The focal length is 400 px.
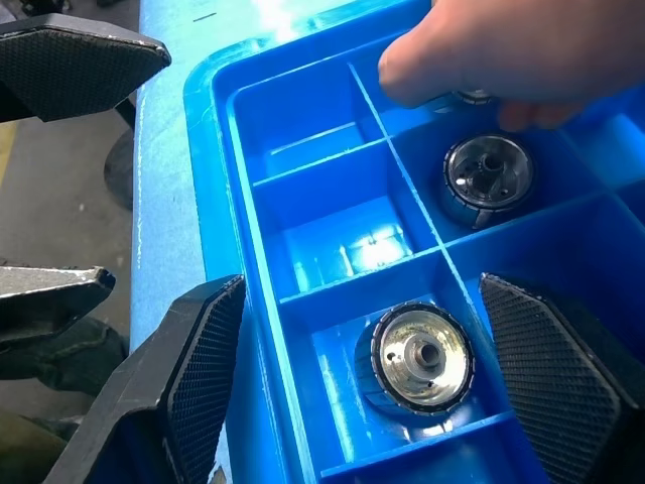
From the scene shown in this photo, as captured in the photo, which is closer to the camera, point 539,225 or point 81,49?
point 81,49

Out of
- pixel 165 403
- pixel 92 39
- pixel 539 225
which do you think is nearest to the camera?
pixel 165 403

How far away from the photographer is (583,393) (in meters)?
0.065

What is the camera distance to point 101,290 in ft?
0.250

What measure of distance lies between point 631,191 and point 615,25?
0.068 metres

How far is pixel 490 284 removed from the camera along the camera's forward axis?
0.328 ft

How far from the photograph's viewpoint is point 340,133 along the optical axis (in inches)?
7.63

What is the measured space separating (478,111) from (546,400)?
0.111 meters

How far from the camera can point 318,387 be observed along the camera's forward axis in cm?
13.3

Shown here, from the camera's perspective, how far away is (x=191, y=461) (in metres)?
0.068

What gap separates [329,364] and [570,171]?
0.108 meters

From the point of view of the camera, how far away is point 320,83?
0.176 metres

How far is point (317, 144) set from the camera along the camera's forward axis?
0.193 meters

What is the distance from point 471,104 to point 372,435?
0.125m

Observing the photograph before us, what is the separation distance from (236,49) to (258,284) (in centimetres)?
10.2

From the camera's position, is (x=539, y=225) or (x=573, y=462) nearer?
(x=573, y=462)

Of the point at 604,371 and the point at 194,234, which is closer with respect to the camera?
the point at 604,371

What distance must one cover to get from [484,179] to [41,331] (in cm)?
14.5

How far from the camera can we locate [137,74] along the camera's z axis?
4.41 inches

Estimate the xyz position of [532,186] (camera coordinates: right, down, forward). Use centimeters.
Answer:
(8.0, -2.0, 14.4)

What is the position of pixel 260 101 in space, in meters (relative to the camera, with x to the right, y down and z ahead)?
(-0.024, -0.061, 0.175)

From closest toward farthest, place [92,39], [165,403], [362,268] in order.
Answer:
[165,403]
[92,39]
[362,268]

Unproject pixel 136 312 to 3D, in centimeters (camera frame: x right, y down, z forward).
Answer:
(-7.7, 3.1, 17.2)
